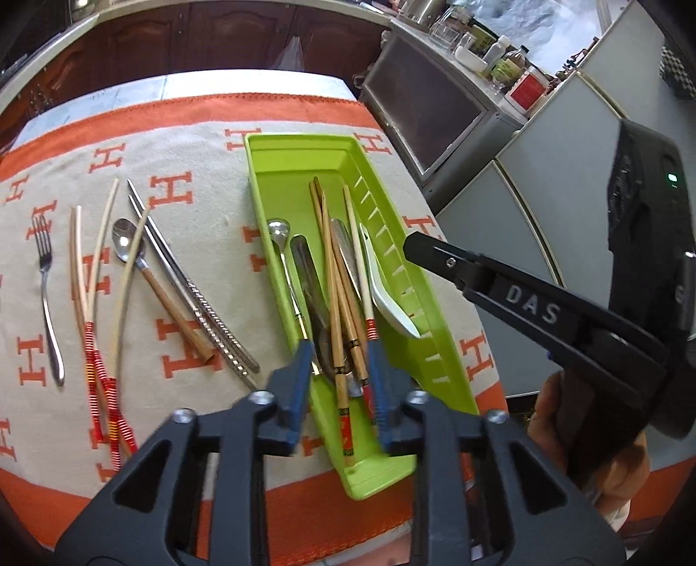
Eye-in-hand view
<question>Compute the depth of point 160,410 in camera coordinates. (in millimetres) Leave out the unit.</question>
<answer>142</answer>
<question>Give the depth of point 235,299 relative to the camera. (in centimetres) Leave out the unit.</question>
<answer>19.8</answer>
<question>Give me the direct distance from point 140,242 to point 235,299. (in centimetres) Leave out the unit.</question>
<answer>10.2</answer>
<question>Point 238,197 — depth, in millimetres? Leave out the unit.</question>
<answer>237</answer>
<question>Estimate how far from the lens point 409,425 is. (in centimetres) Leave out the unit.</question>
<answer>7.1</answer>
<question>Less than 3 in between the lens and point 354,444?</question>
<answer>No</answer>
